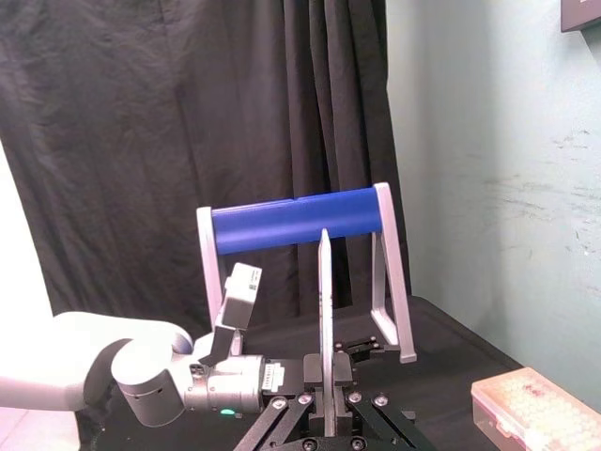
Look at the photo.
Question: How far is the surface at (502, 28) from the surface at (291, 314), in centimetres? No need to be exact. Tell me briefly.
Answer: A string stretched from the surface at (502, 28) to the surface at (291, 314) would measure 96 centimetres.

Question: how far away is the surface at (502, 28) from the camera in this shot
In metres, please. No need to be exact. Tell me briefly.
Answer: The camera is separated from the surface at (502, 28) by 0.81 metres.

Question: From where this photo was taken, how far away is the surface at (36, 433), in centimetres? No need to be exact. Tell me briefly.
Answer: The depth of the surface at (36, 433) is 146 centimetres.

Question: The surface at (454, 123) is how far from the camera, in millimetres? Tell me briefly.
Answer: The range from the camera to the surface at (454, 123) is 1032 millimetres.

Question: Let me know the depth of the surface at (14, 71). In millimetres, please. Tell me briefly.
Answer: The surface at (14, 71) sits 1273 millimetres from the camera.

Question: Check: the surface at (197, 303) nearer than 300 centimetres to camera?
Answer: yes

